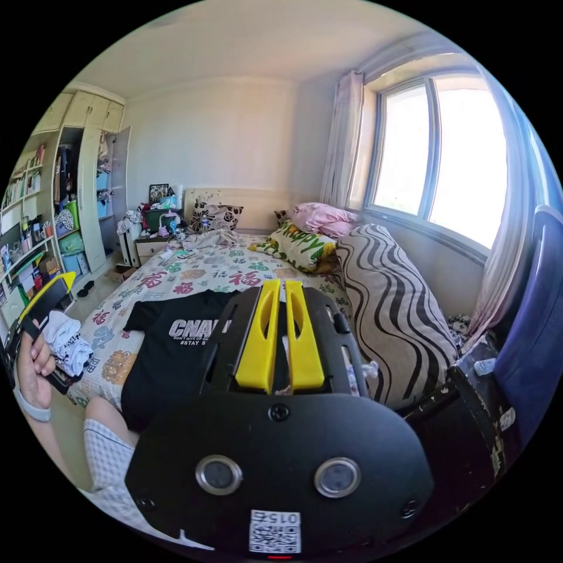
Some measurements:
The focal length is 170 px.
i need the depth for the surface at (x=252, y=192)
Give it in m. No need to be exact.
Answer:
2.3 metres
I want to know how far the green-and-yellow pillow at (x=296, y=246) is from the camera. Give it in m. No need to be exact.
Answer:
1.5 metres
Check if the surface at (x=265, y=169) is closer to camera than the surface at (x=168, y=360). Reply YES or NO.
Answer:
NO
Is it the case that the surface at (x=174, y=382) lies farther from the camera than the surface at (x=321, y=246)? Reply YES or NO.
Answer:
NO
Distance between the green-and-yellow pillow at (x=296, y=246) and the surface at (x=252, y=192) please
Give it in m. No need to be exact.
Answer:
1.5 metres
